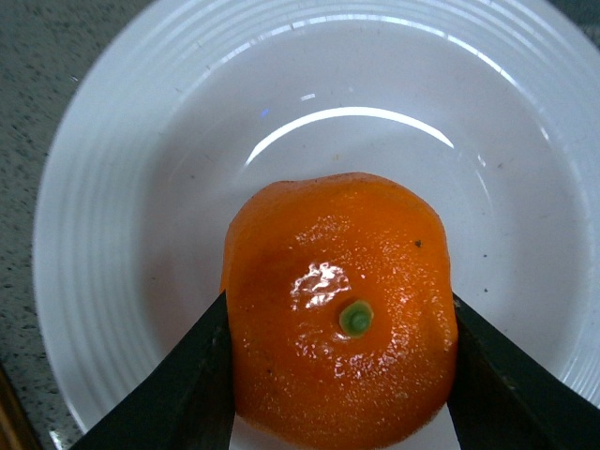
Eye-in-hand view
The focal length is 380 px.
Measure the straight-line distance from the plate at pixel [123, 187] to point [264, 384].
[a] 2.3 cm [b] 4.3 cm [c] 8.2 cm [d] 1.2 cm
[c]

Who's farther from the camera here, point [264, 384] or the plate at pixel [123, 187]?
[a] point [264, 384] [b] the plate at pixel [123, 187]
[b]

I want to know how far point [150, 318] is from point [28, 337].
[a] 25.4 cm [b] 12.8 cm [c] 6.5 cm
[c]

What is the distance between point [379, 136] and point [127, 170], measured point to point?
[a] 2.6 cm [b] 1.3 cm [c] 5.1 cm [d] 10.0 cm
[d]

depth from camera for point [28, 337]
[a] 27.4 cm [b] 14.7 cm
[b]

